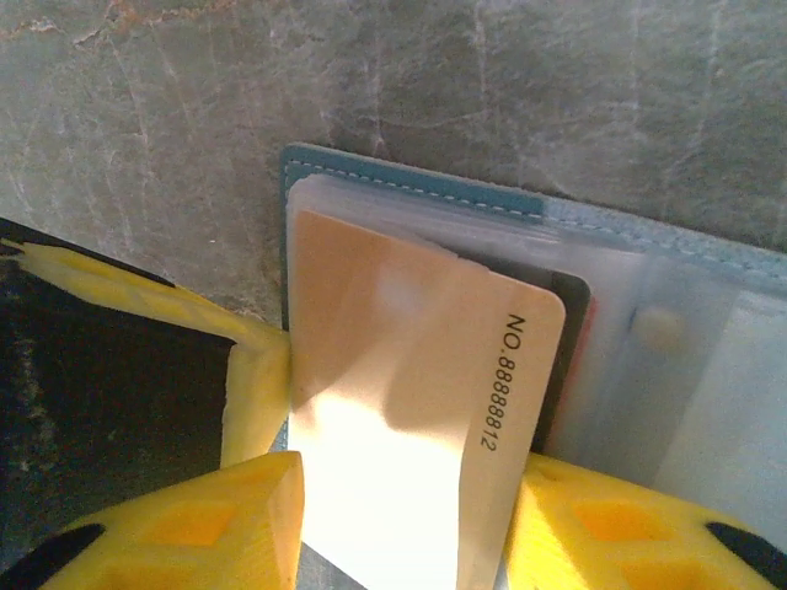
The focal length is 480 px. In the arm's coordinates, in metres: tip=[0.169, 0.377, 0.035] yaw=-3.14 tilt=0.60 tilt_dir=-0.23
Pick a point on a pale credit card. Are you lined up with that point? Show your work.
Pale credit card: pixel (394, 357)
Going straight down, the gripper lands at: (408, 463)
Error right in the picture ≈ -0.004 m
Error up in the picture ≈ 0.022 m
Picture right, in the arm's axes = (cos(yaw), sin(yaw)) = (cos(-3.14), sin(-3.14)) = (-1.000, -0.002)
Picture up, in the arm's axes = (-sin(yaw), cos(yaw)) = (0.002, -1.000)
Move = error right · picture right + error up · picture up = -0.004 · (-1.000, -0.002) + 0.022 · (0.002, -1.000) = (0.004, -0.022) m
Goal = tip + move = (0.169, 0.377) + (0.004, -0.022) = (0.173, 0.355) m
Length of the move = √(0.004² + (-0.022)²) = 0.022 m
Lined up (within 0.02 m)? 0.022 ≥ 0.02, so no
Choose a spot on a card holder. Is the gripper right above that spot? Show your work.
Card holder: pixel (406, 184)
Going straight down, the gripper lands at: (408, 463)
Error right in the picture ≈ -0.008 m
Error up in the picture ≈ 0.053 m
Picture right, in the arm's axes = (cos(yaw), sin(yaw)) = (cos(-3.14), sin(-3.14)) = (-1.000, -0.002)
Picture up, in the arm's axes = (-sin(yaw), cos(yaw)) = (0.002, -1.000)
Move = error right · picture right + error up · picture up = -0.008 · (-1.000, -0.002) + 0.053 · (0.002, -1.000) = (0.008, -0.053) m
Goal = tip + move = (0.169, 0.377) + (0.008, -0.053) = (0.177, 0.324) m
Length of the move = √(0.008² + (-0.053)²) = 0.054 m
Lined up (within 0.02 m)? 0.054 ≥ 0.02, so no
